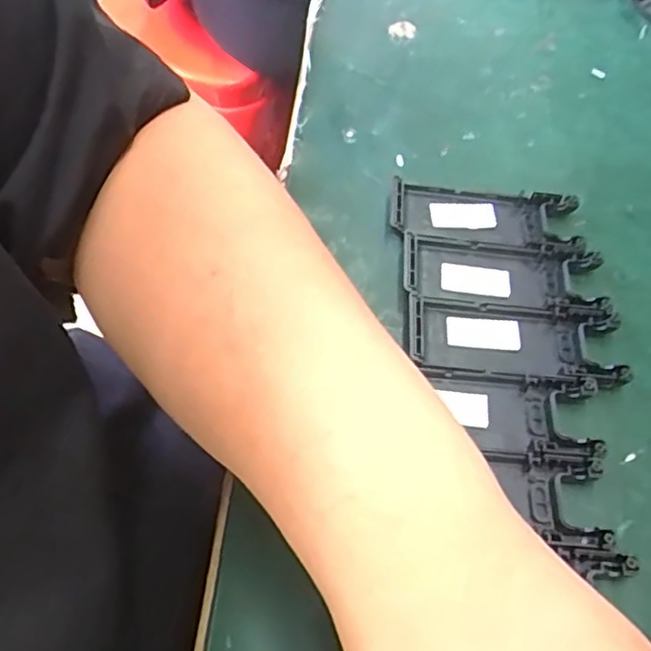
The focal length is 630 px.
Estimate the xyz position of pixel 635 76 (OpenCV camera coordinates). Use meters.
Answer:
(0.205, -0.165, 0.416)

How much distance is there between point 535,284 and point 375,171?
0.366ft

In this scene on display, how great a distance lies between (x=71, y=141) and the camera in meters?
0.250

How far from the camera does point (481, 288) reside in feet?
1.063

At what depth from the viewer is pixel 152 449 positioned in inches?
16.20

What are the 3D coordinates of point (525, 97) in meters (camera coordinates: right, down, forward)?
(0.129, -0.147, 0.406)

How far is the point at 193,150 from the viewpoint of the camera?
11.42 inches

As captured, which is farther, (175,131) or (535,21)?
(535,21)

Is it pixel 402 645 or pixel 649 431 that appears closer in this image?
pixel 402 645

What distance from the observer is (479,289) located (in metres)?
0.324

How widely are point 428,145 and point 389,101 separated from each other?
4.3 centimetres

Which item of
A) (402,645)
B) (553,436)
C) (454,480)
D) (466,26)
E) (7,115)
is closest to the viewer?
(402,645)

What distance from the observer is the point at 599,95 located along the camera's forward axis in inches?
15.87

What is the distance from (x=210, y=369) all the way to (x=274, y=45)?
0.624m

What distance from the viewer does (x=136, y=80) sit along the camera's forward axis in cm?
28.6

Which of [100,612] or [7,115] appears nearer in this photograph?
[7,115]

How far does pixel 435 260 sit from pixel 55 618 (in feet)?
0.782

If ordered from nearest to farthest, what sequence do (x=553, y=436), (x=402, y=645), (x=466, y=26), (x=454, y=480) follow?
(x=402, y=645) → (x=454, y=480) → (x=553, y=436) → (x=466, y=26)

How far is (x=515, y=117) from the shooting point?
1.297ft

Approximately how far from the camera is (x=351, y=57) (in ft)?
1.357

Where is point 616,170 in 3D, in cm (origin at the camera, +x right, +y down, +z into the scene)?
(17.1, -9.1, 36.8)

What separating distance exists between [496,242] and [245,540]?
201 mm

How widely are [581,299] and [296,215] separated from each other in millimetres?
149
